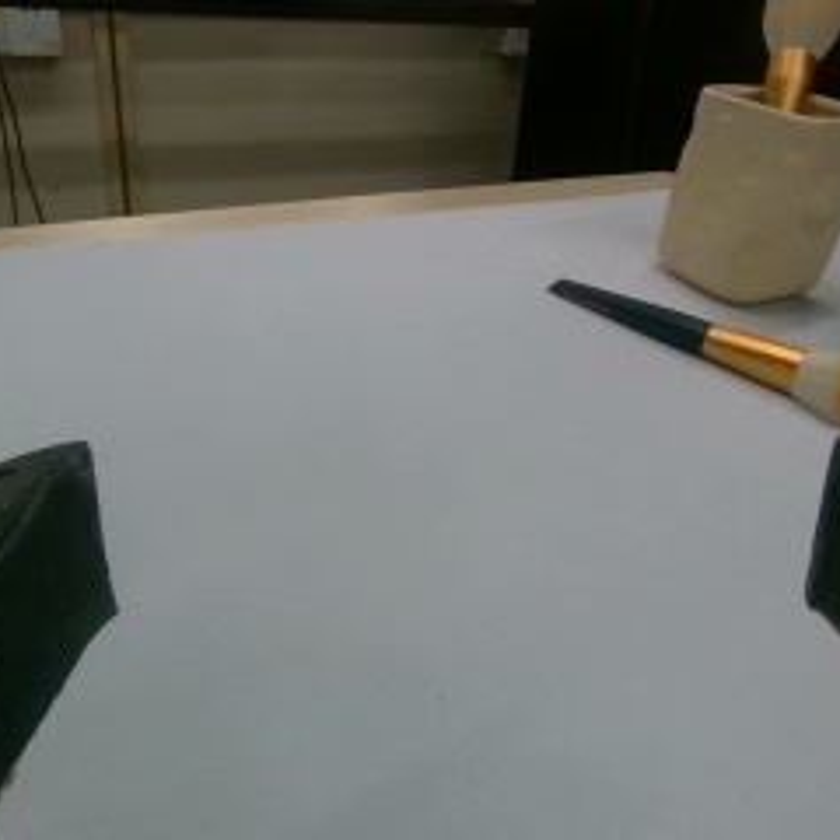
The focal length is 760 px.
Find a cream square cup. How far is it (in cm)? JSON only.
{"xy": [775, 166], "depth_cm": 39.8}
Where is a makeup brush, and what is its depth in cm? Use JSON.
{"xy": [817, 376], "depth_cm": 34.4}
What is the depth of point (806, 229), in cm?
41.8
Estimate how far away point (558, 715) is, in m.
0.20
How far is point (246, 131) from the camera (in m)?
1.53
